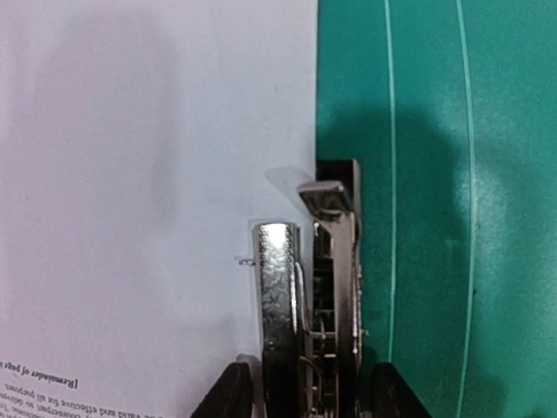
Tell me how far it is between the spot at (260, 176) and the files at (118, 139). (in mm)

Around 42 mm, point to point.

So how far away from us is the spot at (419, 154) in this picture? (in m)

Depth: 0.094 m.

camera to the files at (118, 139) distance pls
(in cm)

About 10.3 cm from the camera.

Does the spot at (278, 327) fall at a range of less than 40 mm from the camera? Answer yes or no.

No.

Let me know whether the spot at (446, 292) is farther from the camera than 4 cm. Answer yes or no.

Yes.

